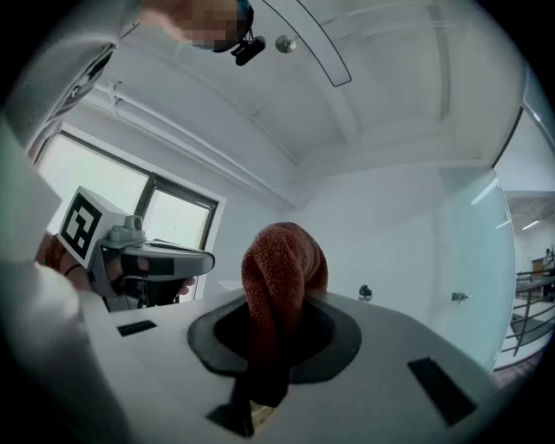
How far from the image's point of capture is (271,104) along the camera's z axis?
1.652 m

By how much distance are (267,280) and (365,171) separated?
79.00 inches

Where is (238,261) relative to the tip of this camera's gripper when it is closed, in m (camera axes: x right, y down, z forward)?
(-0.495, 0.484, 1.553)

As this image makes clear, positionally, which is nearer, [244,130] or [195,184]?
[195,184]

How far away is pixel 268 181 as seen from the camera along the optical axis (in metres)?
1.617

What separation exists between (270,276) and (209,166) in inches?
66.13

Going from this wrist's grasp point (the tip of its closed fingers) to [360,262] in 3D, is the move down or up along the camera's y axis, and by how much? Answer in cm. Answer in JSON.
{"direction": "down", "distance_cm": 39.6}

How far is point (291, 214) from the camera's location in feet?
7.069

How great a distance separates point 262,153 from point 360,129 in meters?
1.660

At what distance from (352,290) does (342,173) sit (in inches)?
61.65

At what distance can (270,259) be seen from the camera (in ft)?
0.239

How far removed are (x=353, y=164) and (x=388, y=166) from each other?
19.48 inches

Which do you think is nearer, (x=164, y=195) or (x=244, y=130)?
(x=164, y=195)

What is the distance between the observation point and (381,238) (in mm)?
1165

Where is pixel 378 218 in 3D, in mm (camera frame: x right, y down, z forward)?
(1143, -23, 1241)

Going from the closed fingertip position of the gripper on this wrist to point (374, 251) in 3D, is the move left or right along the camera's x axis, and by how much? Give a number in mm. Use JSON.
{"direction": "right", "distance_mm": 1050}

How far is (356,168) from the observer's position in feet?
5.268

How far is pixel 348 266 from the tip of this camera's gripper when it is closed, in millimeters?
1535

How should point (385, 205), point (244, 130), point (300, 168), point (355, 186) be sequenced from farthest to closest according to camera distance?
1. point (300, 168)
2. point (244, 130)
3. point (355, 186)
4. point (385, 205)

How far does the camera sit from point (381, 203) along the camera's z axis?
1.255 m

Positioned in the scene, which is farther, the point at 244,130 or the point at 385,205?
the point at 244,130

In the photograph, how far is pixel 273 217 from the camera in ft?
7.158

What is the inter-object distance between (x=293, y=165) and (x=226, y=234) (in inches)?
75.60

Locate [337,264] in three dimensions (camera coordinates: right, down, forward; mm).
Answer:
(726, 516, 1409)

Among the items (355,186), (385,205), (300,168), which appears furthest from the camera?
(300,168)

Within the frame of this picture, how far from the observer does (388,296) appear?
3.057 feet

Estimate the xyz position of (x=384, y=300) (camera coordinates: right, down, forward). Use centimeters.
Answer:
(106.4, 77.9, 94.3)
